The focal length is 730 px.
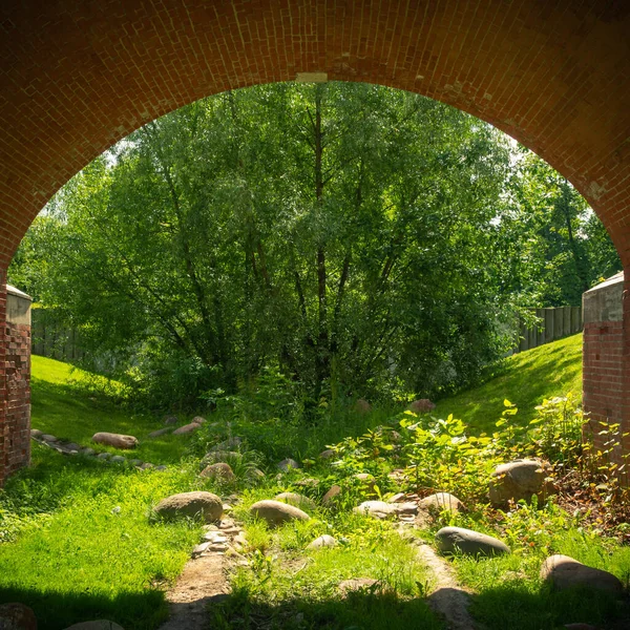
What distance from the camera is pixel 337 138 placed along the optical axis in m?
13.3

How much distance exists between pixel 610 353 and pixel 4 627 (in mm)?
5299

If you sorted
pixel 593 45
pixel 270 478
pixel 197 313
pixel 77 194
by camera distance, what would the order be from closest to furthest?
1. pixel 593 45
2. pixel 270 478
3. pixel 197 313
4. pixel 77 194

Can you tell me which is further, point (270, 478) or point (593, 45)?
point (270, 478)

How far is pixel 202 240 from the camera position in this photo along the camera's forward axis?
45.4ft

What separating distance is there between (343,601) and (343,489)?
89.4 inches

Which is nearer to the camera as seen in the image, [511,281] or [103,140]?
[103,140]

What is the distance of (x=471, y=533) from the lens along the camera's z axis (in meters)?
5.30

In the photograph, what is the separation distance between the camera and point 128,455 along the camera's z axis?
9492 millimetres

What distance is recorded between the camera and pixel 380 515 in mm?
6109

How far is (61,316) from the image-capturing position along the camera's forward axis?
1560cm

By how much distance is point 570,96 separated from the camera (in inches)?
233

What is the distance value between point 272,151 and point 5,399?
8.00 m

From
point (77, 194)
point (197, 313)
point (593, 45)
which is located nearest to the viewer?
point (593, 45)

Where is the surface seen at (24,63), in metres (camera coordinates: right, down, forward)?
(-2.23, -1.93, 5.63)

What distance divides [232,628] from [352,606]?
0.71 m

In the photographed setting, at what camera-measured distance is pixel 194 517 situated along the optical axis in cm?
613

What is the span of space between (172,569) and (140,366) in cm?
1068

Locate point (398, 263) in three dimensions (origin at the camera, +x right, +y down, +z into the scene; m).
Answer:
(1.51, -0.94, 13.28)

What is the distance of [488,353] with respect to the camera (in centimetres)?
1308

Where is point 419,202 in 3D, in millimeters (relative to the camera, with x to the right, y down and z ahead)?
(1838, -1985, 12891)

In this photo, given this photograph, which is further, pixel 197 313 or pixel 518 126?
pixel 197 313

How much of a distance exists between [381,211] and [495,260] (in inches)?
92.6
